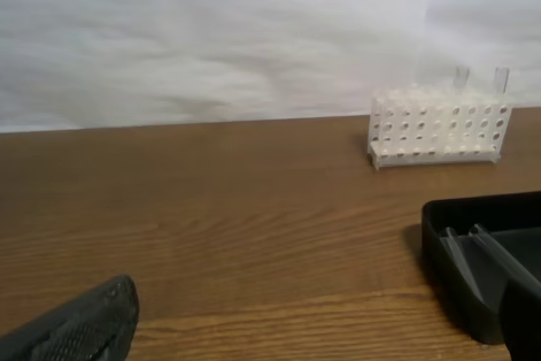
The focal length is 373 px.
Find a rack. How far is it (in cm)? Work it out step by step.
Location: (439, 132)
Endpoints: (369, 123), (510, 114)
Apparent size = √((510 - 369)² + (123 - 114)²) = 141 px
True size ≈ 18.2 cm
Distance from the camera = focal length × true size / apparent size = 373 × 18.2 / 141 = 48.1 cm
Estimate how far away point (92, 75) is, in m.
0.558
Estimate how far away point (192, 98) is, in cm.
60.0
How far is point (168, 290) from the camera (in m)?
0.316
